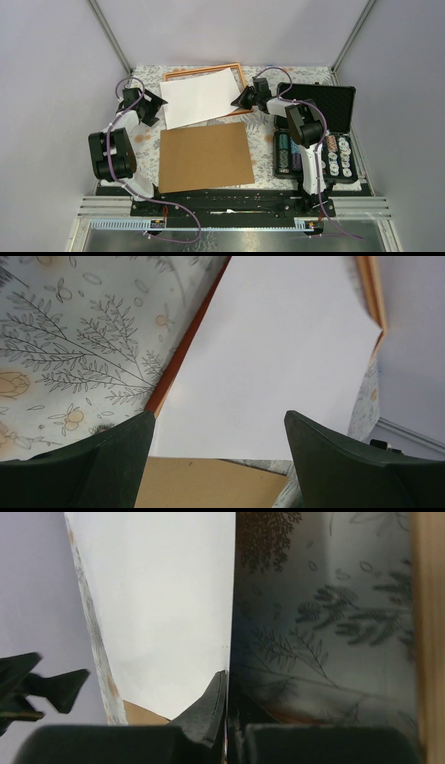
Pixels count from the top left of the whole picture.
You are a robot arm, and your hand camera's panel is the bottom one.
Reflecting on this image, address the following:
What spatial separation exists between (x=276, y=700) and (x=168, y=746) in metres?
0.140

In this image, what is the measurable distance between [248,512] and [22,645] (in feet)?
2.081

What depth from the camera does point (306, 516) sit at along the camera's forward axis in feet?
0.405

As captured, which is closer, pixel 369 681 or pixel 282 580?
pixel 369 681

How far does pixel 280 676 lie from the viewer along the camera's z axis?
158mm

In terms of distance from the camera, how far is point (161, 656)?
289 millimetres

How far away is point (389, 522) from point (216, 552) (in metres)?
0.104

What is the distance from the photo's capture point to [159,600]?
0.264m

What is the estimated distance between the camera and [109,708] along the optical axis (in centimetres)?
61.7

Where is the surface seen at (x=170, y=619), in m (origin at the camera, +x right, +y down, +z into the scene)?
(-0.047, -0.017, 0.253)

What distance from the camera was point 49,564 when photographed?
59.6 centimetres

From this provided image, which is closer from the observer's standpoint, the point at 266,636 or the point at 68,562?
the point at 266,636

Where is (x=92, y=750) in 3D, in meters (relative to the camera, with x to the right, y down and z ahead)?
(-0.016, 0.013, 0.032)

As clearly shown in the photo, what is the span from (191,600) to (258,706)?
0.138 metres

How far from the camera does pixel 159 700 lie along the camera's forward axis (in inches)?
12.72

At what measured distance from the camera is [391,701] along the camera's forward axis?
0.357 feet

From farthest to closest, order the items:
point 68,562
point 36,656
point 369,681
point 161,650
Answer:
point 68,562, point 36,656, point 161,650, point 369,681
